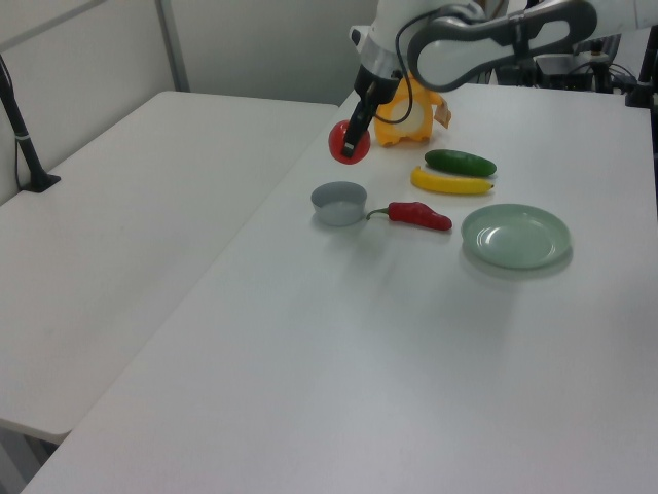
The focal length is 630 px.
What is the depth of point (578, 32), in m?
0.846
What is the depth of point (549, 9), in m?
0.840
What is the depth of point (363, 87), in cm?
107.2
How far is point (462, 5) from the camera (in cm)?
95.2
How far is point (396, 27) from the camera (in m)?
0.976
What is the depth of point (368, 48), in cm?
102.6
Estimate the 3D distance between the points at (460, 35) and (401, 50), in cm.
14.2
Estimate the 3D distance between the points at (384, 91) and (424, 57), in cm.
16.8
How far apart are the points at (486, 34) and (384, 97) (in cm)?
24.3
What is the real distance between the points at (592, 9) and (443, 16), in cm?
20.3
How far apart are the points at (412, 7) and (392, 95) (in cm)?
16.7
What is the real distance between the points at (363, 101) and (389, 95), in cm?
4.5
